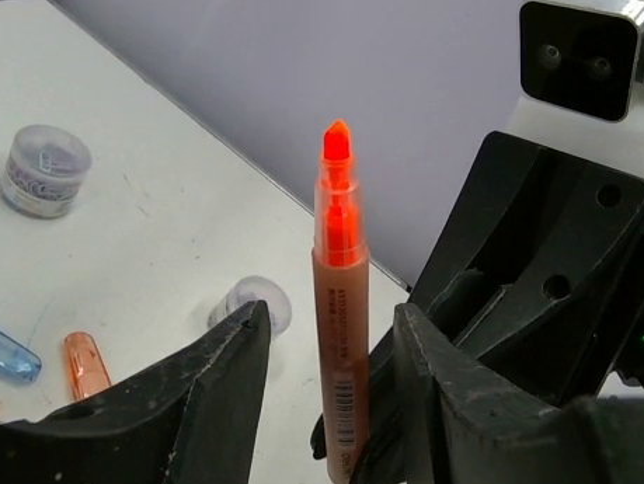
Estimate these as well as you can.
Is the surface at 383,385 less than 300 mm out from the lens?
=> Yes
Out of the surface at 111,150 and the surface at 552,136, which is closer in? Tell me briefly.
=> The surface at 552,136, I think.
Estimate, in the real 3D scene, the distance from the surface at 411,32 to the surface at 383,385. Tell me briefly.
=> Around 564 mm.
